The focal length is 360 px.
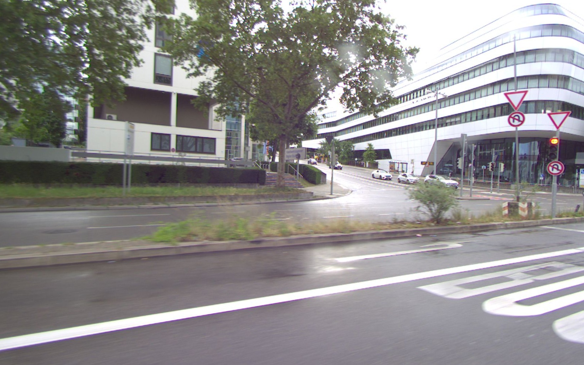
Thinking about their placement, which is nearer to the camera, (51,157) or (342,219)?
(342,219)

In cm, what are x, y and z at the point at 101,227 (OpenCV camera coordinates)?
(-540, 123, 1017)

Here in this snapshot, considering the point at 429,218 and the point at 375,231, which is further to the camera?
the point at 429,218

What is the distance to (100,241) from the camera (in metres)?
7.09

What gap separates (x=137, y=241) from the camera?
23.4 feet

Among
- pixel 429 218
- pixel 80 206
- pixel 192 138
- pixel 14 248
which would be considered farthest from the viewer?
pixel 192 138

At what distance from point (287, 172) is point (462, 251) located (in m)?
31.2

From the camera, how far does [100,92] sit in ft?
65.1

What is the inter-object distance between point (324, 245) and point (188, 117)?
32116 millimetres

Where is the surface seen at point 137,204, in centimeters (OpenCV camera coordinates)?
(-731, 99, 1695)

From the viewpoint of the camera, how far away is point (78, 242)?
742 cm

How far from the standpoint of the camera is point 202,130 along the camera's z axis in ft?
119

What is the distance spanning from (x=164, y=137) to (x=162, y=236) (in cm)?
2948

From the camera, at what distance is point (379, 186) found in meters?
41.5

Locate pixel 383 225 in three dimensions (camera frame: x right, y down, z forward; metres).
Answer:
(2.59, 1.16, 9.96)

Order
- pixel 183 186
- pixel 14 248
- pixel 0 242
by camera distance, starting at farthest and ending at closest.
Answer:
1. pixel 183 186
2. pixel 0 242
3. pixel 14 248

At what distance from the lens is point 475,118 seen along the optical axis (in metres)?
61.1

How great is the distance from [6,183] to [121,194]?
5.60 meters

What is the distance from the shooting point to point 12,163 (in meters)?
21.0

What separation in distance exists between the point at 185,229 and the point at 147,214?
22.1 ft

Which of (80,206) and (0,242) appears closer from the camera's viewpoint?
(0,242)

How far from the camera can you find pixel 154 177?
2481cm

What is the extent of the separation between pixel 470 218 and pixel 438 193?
1.89 m
